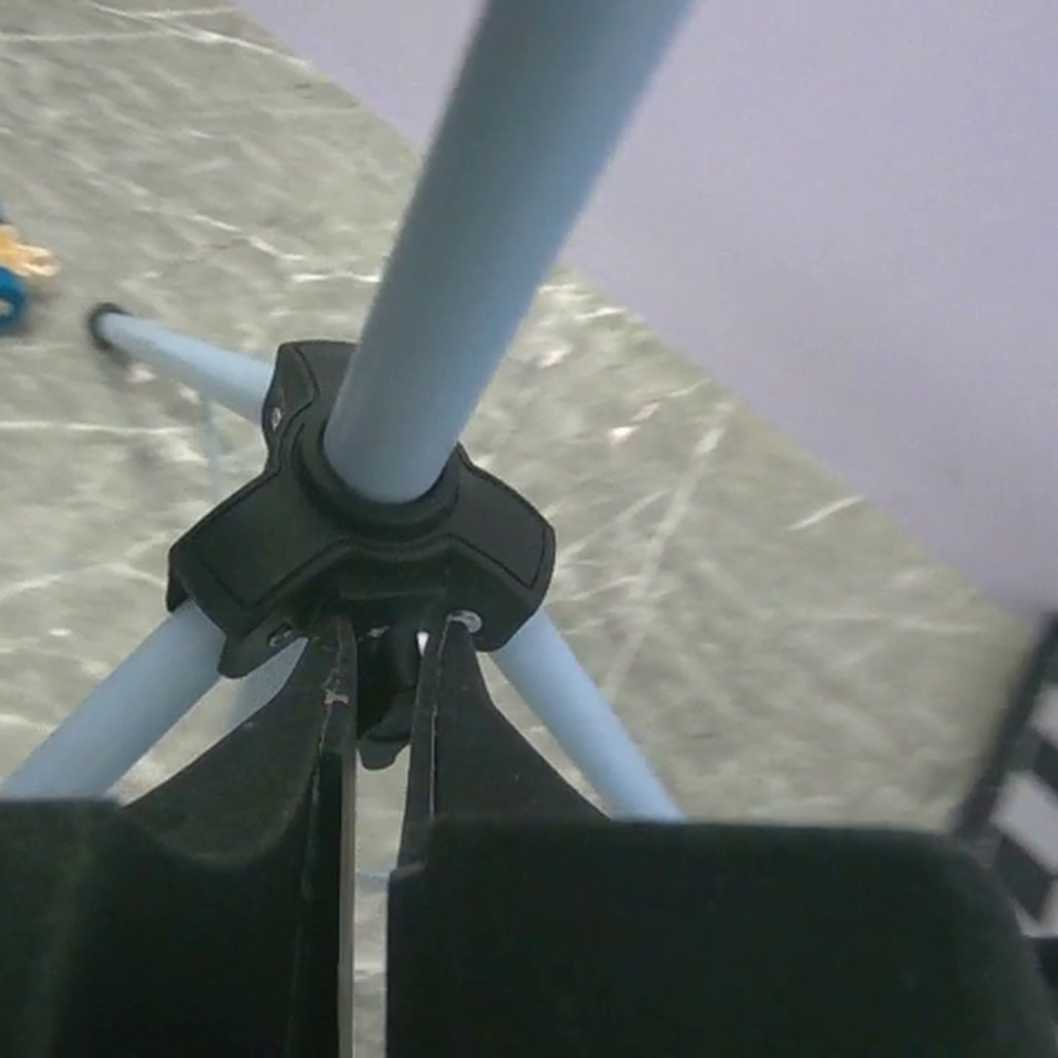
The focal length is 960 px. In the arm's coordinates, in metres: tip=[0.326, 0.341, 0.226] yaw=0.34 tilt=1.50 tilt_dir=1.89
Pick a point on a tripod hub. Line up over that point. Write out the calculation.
Tripod hub: pixel (303, 552)
Going straight down, the gripper lands at: (230, 949)
Gap right in the picture ≈ -0.018 m (as if seen from straight overhead; perspective puts the point's pixel right of the landing spot)
Gap up in the picture ≈ 0.006 m
Picture right, in the arm's axes = (cos(yaw), sin(yaw)) = (cos(0.34), sin(0.34)) = (0.943, 0.333)
Picture up, in the arm's axes = (-sin(yaw), cos(yaw)) = (-0.333, 0.943)
Move = gap right × picture right + gap up × picture up = -0.018 × (0.943, 0.333) + 0.006 × (-0.333, 0.943) = (-0.019, 0.000) m
New position = tip + move = (0.326, 0.341) + (-0.019, 0.000) = (0.307, 0.341) m
Distance to move = √((-0.019)² + 0.000²) = 0.019 m
Already lined up (within 0.02 m)? 0.019 < 0.02, so yes
